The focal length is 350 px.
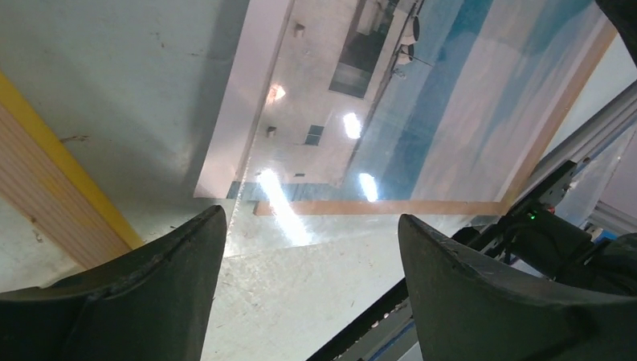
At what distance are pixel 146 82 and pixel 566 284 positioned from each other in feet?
1.292

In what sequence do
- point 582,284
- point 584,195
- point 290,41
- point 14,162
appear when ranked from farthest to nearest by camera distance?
point 584,195 → point 582,284 → point 290,41 → point 14,162

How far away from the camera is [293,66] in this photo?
5.22 inches

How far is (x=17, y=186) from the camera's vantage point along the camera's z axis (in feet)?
0.288

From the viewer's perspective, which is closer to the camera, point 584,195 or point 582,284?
point 582,284

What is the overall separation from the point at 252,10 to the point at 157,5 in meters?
0.029

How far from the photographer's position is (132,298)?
73 millimetres

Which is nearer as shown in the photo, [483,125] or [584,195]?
[483,125]

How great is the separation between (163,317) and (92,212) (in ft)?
0.133

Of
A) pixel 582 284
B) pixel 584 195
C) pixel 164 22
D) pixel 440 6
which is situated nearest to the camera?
pixel 164 22

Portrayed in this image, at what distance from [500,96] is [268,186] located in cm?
18.0

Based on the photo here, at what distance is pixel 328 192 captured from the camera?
0.182m

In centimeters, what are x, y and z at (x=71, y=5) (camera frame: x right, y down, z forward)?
(-6.6, -4.7, 9.1)

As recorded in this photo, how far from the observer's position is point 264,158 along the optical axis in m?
0.146

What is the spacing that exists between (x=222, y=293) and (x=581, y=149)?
445 mm

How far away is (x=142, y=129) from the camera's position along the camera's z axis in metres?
0.117

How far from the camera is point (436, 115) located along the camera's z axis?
20.5 centimetres

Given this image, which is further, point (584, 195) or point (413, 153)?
point (584, 195)

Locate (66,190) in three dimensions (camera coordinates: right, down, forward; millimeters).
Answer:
(-70, 3, 95)

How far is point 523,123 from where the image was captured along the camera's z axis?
282 mm

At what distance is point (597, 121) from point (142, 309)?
0.504 m

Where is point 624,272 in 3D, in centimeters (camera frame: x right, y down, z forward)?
(27.0, 8.1, 30.4)

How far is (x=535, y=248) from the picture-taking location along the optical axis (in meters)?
0.363
